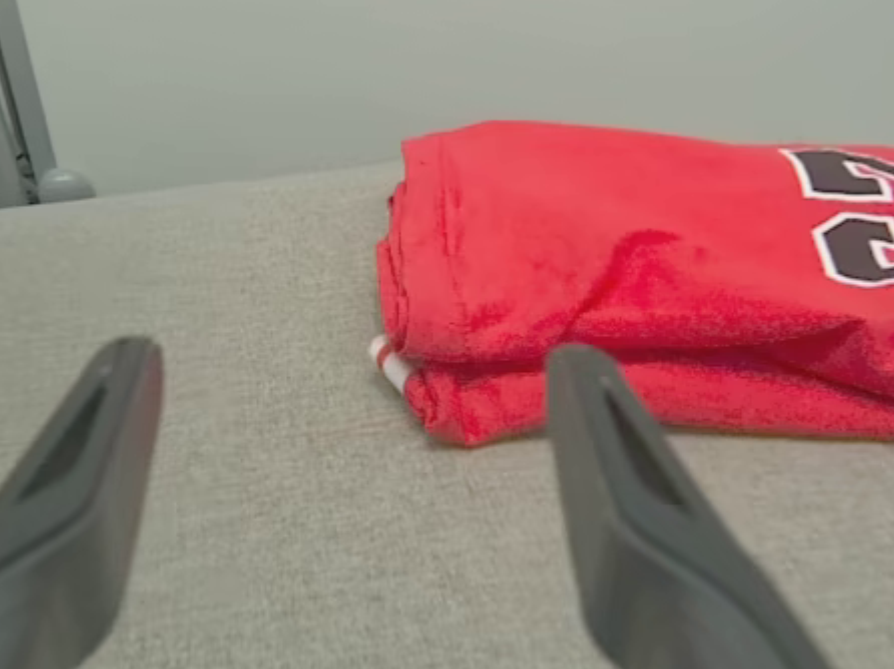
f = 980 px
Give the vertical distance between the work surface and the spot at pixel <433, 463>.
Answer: 0.000 meters
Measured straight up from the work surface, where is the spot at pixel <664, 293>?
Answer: 0.031 meters
